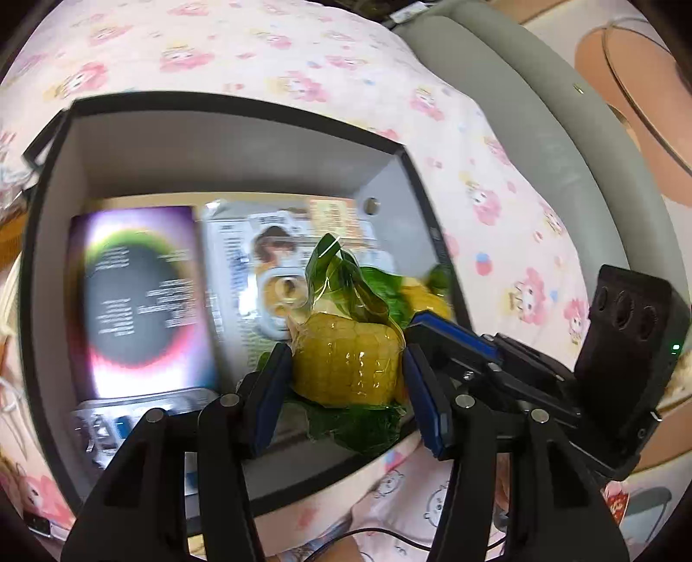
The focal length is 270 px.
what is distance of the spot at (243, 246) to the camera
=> approximately 18.7 cm
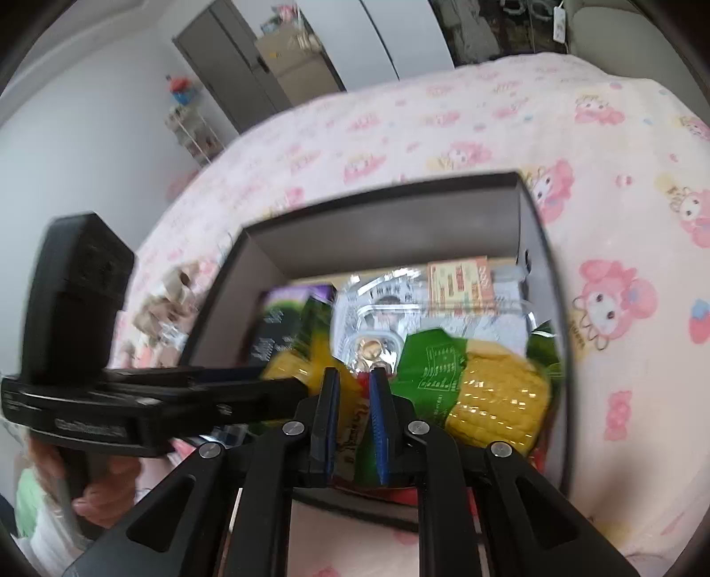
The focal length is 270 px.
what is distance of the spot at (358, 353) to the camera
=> approximately 21.7 cm
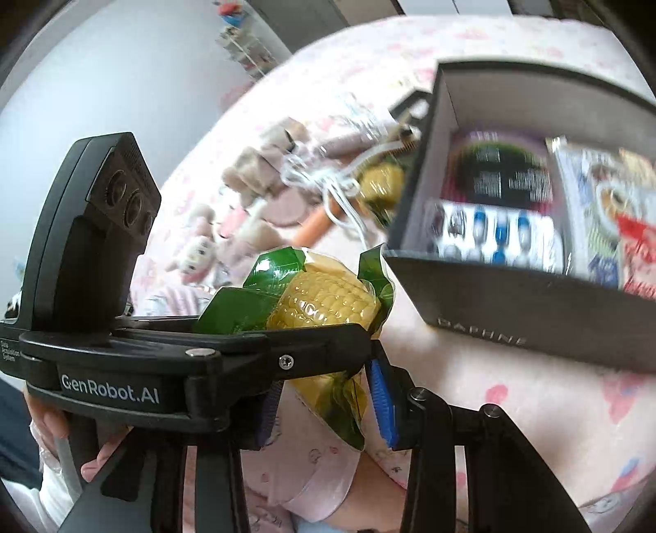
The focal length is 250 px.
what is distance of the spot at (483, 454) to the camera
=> approximately 4.8 cm
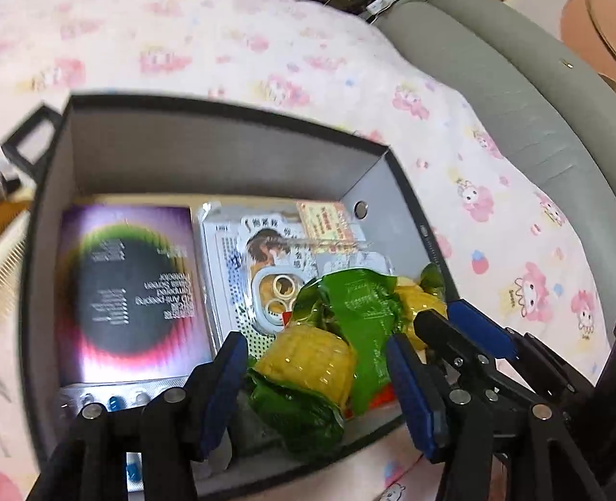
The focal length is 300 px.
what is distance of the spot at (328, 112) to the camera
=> approximately 40.6 cm
